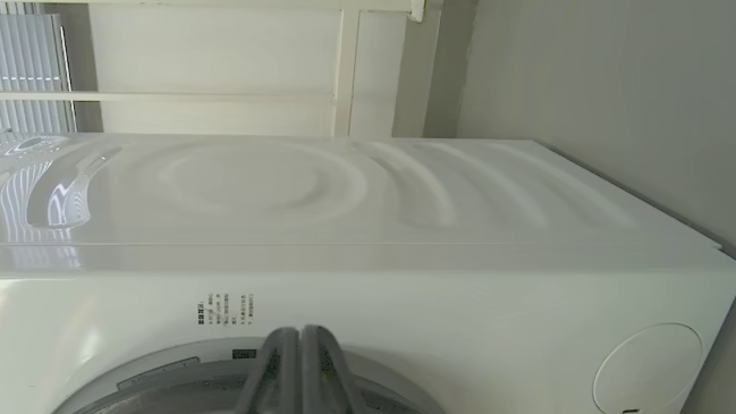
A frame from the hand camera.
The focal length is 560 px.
Prompt: Tell me the distance between the camera and the surface at (5, 39).
Response: ~97.1 centimeters

Prompt: How far are the surface at (89, 89) and the surface at (18, 309) from each other?
Response: ~80.7 centimeters

Prompt: Taking depth into account, what's the distance between the surface at (5, 39) and the surface at (259, 51)?
Response: ~47.6 centimeters

Prompt: Depth ordering question: the surface at (18, 309) in front of the surface at (166, 69) relative to the camera? Write 1 for yes and 0 for no.
Response: 1

Prompt: i need the depth for the surface at (259, 51)
Response: ~108.8 centimeters

Prompt: how far away is the surface at (89, 89) from the camera in this shot
Response: ~103.0 centimeters

